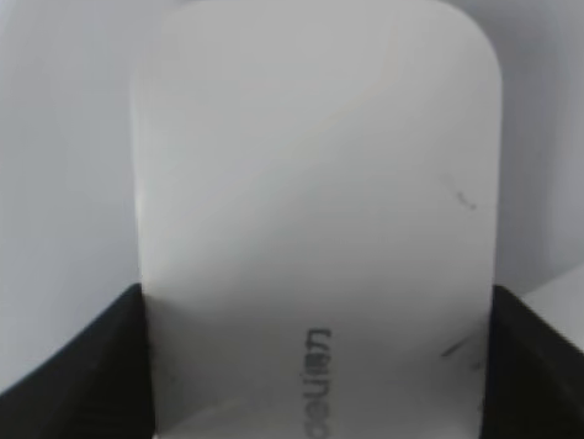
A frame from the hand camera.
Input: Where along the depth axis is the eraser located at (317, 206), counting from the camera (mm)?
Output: 101
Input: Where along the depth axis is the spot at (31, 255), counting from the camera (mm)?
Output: 150
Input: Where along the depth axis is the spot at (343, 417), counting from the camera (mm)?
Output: 110
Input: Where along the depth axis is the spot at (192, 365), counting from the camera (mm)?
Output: 111
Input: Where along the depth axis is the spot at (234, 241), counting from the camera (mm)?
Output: 104
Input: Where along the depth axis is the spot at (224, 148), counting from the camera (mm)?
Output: 100
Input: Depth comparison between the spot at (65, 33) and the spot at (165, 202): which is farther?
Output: spot at (65, 33)
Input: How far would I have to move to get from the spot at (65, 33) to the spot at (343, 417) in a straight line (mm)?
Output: 95
